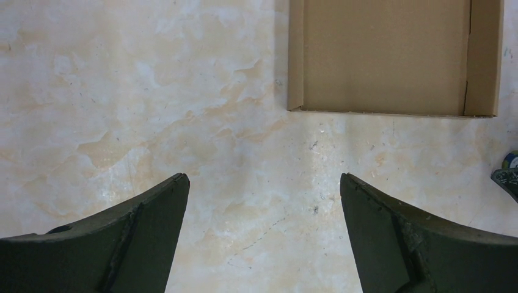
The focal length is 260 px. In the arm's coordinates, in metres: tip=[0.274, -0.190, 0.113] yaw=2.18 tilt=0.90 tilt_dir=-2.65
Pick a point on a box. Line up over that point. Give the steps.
Box: at (391, 56)
Where the gripper would land: (247, 169)
Offset right in the image ≈ 0.144 m
Offset up in the image ≈ 0.114 m
Image right, in the arm's axes = (cos(yaw), sin(yaw)) = (cos(2.18), sin(2.18)) = (-0.572, 0.820)
Image up, in the arm's axes = (-sin(yaw), cos(yaw)) = (-0.820, -0.572)
Move = offset right × image right + offset up × image up = 0.144 × (-0.572, 0.820) + 0.114 × (-0.820, -0.572) = (-0.176, 0.053) m
Goal = tip + move = (0.274, -0.190) + (-0.176, 0.053) = (0.098, -0.137) m
Distance to move = √((-0.176)² + 0.053²) = 0.184 m
Lined up already (within 0.02 m)? 0.184 ≥ 0.02, so no
